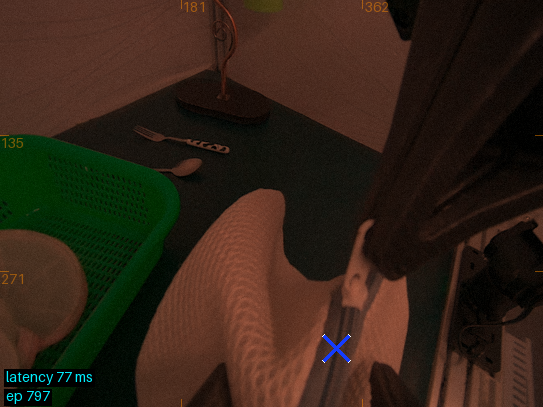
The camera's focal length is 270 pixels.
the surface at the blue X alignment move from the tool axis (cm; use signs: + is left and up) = -0.9, 2.3
